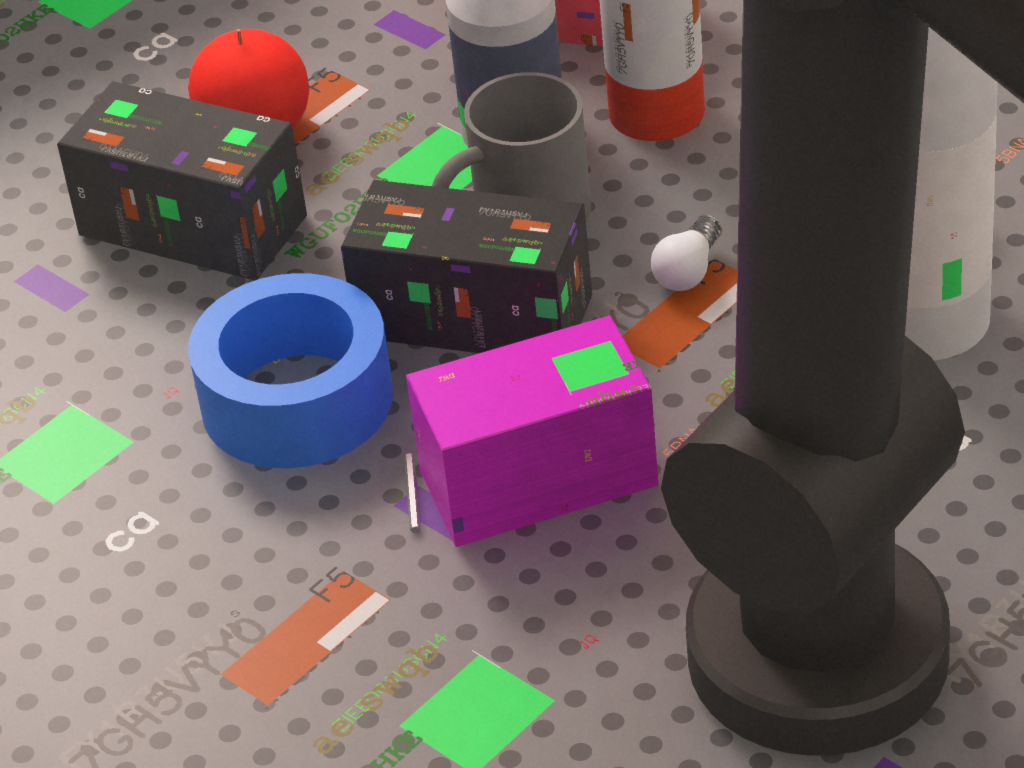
I want to know how far the spot at pixel column 830, row 16 is from the camera.

Looks like 1.20 m.

Say which is nearer to the lens: the box at column 534, row 430 or the mug at column 524, row 140.

I'd say the box.

Which is further off, the spot at pixel column 108, row 203 or the spot at pixel column 301, row 686?

The spot at pixel column 108, row 203 sits farther back.

Based on this photo, what's the distance between the mug at column 524, row 140 and the spot at pixel column 830, row 16?

Just about 0.63 m.

